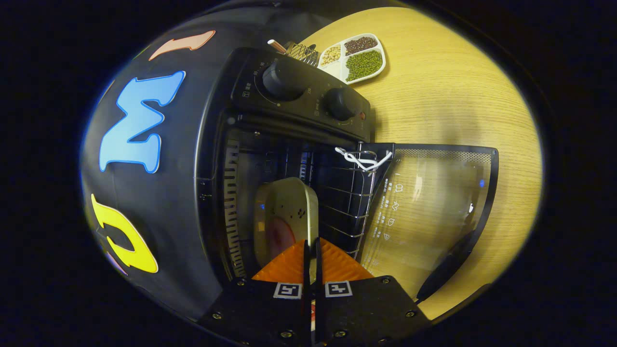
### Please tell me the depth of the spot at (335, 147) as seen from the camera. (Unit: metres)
0.157 m

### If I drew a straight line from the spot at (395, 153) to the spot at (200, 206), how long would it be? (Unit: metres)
0.167 m

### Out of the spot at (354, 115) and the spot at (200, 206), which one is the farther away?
the spot at (354, 115)

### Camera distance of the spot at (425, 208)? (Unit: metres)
0.129 m

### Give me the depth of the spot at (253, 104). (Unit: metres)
0.088 m

